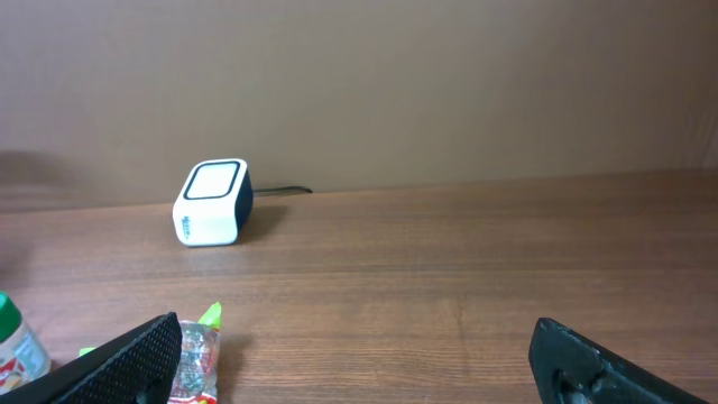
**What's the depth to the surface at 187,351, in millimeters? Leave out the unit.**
295

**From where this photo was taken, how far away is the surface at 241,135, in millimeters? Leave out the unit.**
606

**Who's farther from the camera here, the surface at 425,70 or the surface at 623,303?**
surface at 425,70

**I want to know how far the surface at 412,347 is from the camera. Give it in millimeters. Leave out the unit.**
320

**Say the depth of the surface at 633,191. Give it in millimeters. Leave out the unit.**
540

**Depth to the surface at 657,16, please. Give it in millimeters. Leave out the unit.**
487

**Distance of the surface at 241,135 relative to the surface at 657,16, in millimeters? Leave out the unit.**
625

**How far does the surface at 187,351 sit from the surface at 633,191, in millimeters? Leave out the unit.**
620

